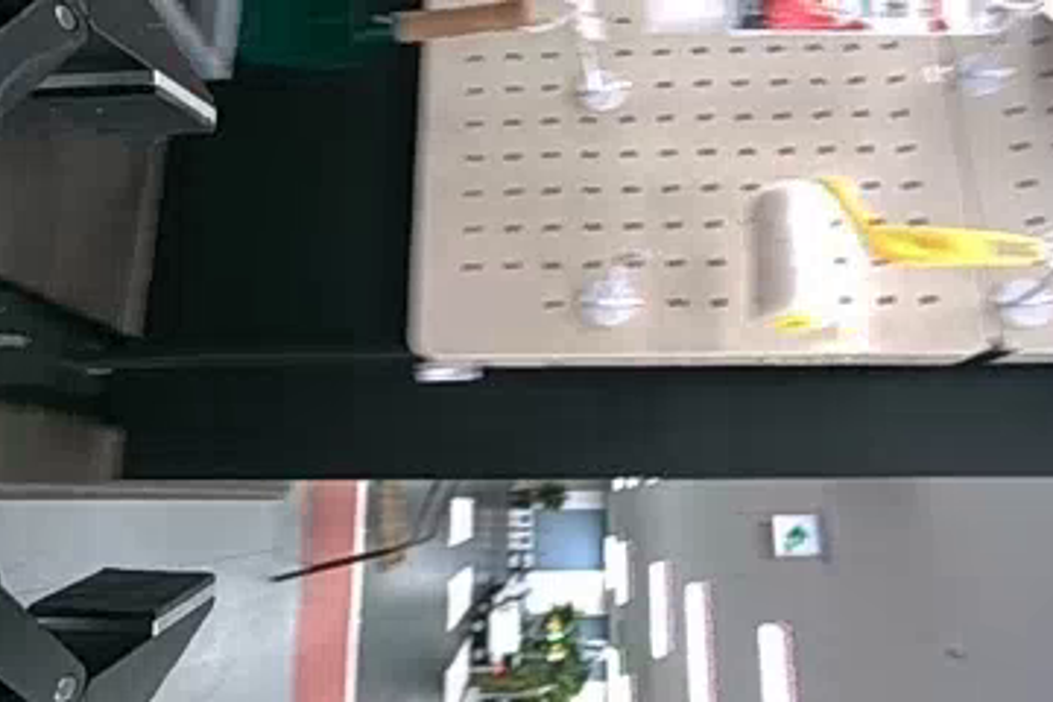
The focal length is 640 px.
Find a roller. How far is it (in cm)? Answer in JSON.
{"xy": [817, 238], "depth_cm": 35.0}
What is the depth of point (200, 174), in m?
0.565
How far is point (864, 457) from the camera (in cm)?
45.6
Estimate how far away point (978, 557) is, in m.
3.148
